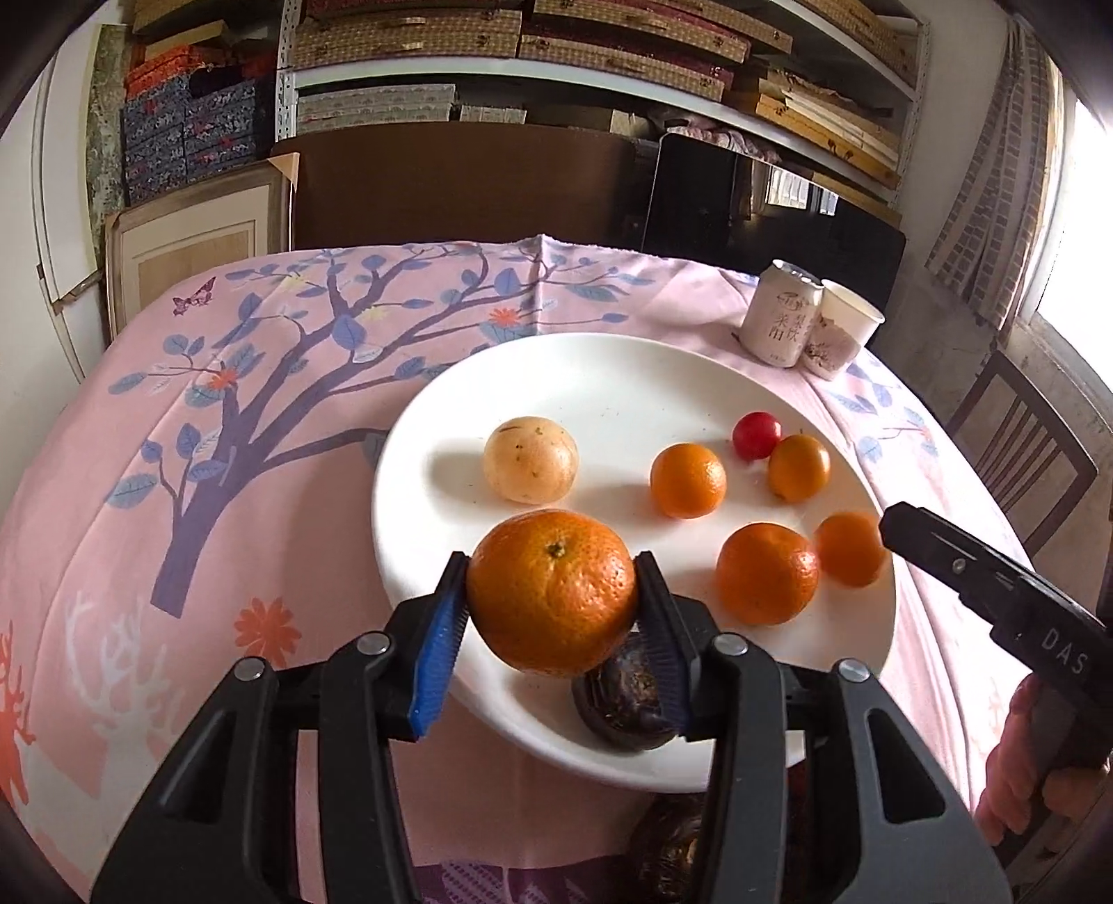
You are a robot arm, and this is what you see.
Between the small red fruit at (755, 434) and the dark fruit at (616, 695), the one closer to the camera is the dark fruit.
The estimated width of the large orange mandarin at (550, 578) is 43 millimeters.
Of the large orange mandarin at (550, 578) and the white plate at (627, 397), the more remote from the camera is the white plate.
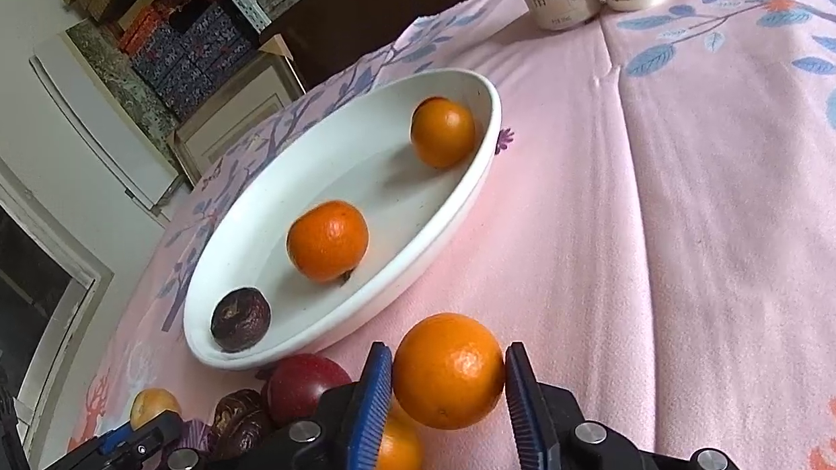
The estimated width of the small orange at (329, 239) is 44 millimeters.
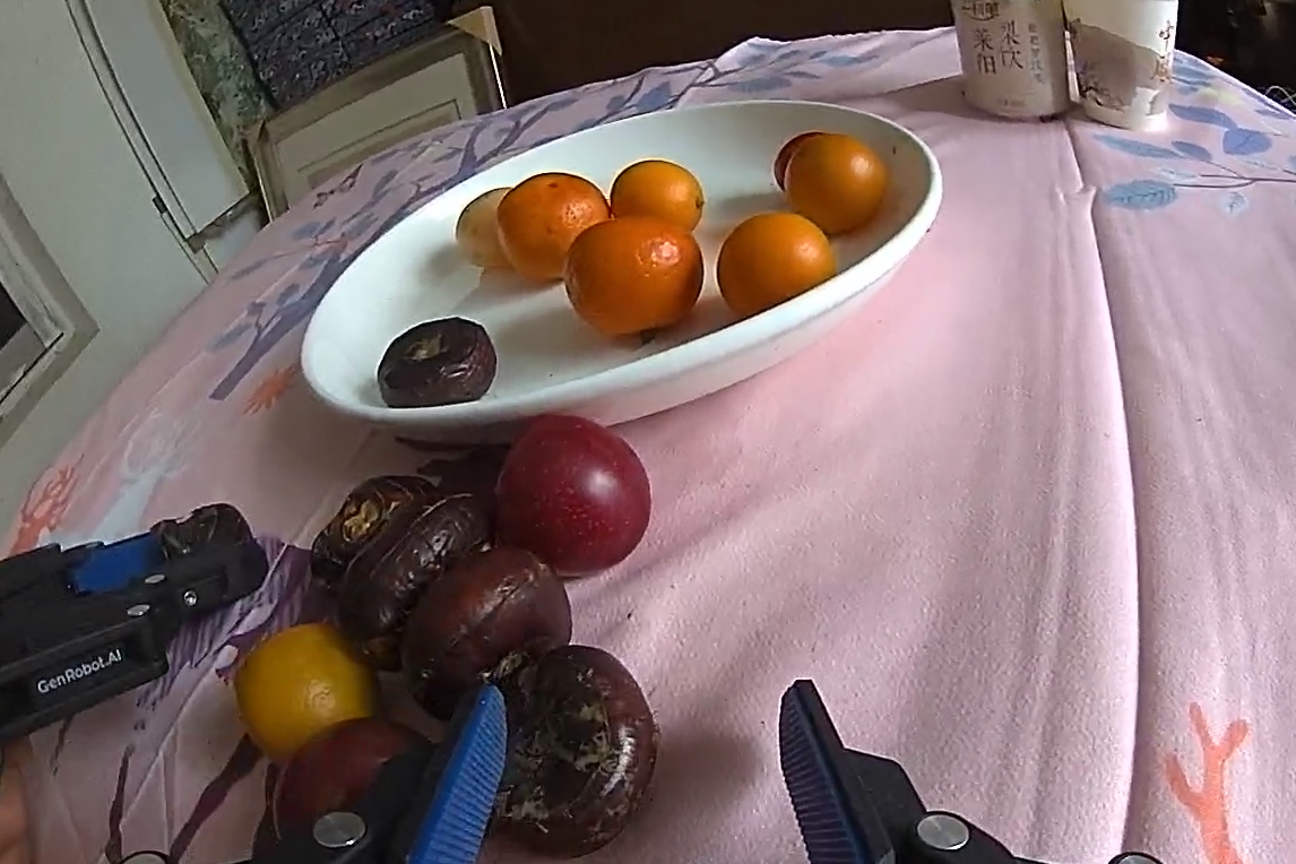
The estimated width of the orange at (630, 269) is 43 millimeters.
